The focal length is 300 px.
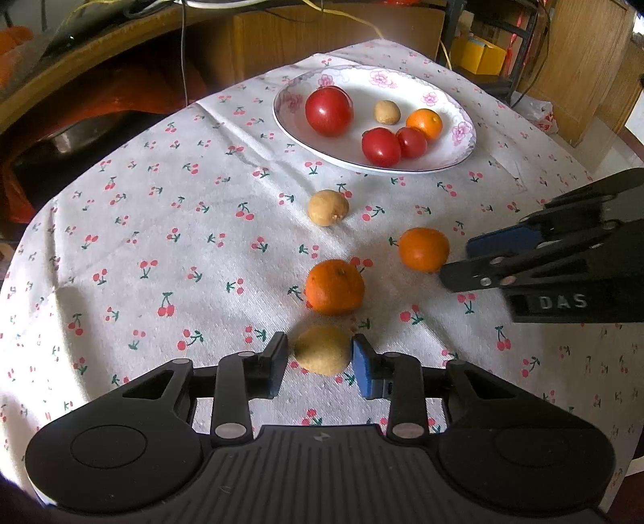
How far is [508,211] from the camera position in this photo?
0.222 metres

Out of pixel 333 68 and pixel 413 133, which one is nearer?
pixel 413 133

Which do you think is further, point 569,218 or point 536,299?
point 569,218

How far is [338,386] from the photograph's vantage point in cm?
15.7

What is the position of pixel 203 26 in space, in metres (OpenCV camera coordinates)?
(-0.181, -0.377, 0.320)

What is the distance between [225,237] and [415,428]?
6.89 inches

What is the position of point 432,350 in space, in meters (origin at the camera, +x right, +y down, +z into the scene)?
(0.066, 0.046, 0.167)

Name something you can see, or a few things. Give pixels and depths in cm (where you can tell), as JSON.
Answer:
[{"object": "tan fruit", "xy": [322, 350], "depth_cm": 13.7}, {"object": "white flowered plate", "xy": [442, 163]}, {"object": "yellow box", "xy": [476, 55], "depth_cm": 68.7}]

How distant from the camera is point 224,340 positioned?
0.167 meters

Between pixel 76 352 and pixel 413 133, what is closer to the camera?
pixel 76 352

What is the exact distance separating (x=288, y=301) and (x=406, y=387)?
0.360 feet

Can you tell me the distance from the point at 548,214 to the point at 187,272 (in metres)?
0.225

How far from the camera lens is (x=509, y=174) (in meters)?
0.245

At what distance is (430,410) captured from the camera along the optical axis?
0.146 meters

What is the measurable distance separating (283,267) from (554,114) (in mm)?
1309

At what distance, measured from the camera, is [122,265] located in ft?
0.613

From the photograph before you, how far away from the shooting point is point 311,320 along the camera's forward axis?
0.573ft

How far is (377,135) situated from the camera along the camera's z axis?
8.24 inches
